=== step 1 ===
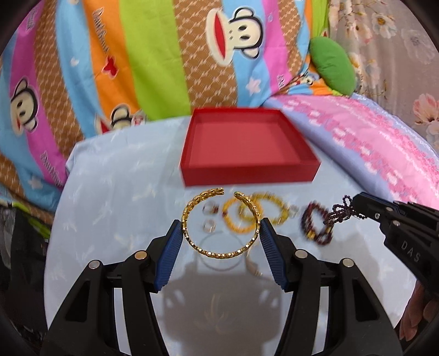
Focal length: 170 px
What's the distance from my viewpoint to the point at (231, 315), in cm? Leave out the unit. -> 14.9
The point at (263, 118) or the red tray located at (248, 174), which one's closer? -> red tray located at (248, 174)
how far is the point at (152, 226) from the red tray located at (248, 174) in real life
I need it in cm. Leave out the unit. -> 17.5
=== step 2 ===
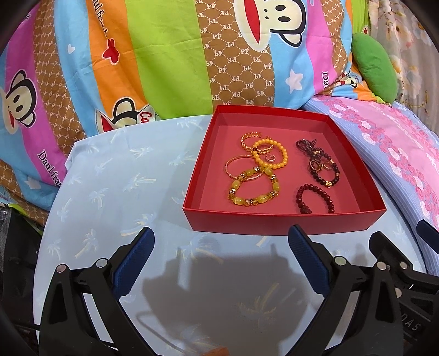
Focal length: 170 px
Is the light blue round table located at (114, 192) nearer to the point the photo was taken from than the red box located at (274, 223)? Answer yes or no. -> no
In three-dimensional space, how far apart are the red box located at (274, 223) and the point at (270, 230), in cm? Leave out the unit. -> 1.9
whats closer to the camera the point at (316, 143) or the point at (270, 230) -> point at (270, 230)
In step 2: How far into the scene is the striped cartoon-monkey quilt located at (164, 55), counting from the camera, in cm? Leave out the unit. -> 26.1
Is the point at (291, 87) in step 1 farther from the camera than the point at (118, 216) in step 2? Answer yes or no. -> yes
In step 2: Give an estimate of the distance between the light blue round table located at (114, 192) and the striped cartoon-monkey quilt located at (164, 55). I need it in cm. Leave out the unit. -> 27.9
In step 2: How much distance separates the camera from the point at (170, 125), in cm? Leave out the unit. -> 33.8
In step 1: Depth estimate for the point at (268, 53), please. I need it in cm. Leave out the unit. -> 44.2
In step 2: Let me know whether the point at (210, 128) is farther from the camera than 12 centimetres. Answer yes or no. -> yes
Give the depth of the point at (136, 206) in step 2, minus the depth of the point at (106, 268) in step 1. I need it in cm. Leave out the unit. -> 16.1
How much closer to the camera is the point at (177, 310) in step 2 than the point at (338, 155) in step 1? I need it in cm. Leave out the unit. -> 18.6
